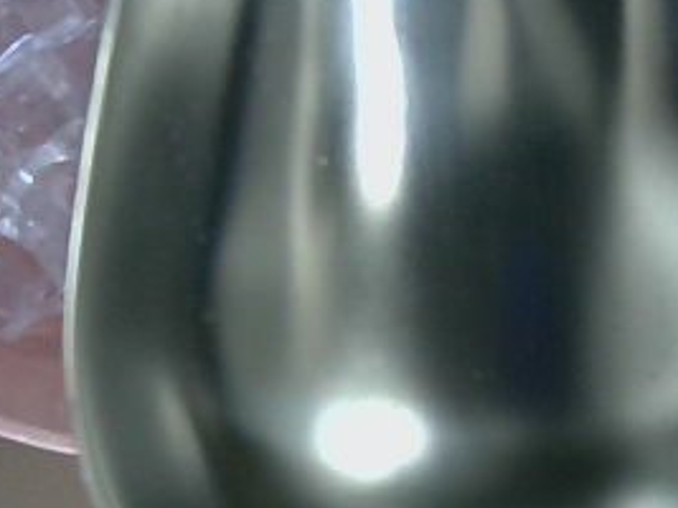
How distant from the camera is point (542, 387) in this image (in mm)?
141

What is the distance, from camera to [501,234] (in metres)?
0.144

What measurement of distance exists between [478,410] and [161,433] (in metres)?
0.038

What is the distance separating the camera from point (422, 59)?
15.1 cm

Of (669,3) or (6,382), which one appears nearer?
(669,3)

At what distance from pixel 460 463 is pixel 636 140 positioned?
0.150 ft

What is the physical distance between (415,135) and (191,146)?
0.095 feet

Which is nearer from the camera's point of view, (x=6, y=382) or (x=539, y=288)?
(x=539, y=288)

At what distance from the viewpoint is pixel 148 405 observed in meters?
0.143

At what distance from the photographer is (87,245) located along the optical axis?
0.157 metres

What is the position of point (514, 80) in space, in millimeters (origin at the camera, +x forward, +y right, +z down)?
(148, 22, -22)

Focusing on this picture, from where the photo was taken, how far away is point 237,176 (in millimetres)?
151

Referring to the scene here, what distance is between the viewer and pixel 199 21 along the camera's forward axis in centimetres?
16.1

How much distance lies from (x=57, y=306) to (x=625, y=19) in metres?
0.147

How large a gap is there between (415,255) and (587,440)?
0.031 metres

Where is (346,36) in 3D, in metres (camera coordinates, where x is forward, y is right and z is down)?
(0.154, 0.001, -0.027)

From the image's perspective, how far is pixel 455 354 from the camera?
0.465ft

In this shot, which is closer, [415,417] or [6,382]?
[415,417]

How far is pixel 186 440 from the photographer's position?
14.2cm

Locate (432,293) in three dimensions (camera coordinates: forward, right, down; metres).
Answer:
(0.143, 0.011, 0.005)

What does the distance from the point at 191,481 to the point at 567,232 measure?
5.5 centimetres
